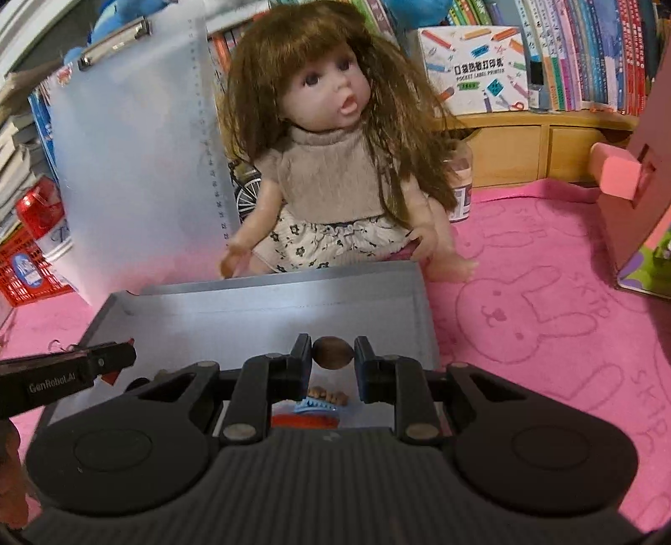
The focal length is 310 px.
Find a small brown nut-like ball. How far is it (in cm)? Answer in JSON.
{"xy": [331, 352], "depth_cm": 13.1}
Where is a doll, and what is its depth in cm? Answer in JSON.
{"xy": [325, 107], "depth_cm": 19.1}
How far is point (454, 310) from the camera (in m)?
0.211
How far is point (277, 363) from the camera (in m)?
0.097
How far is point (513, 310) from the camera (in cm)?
19.7
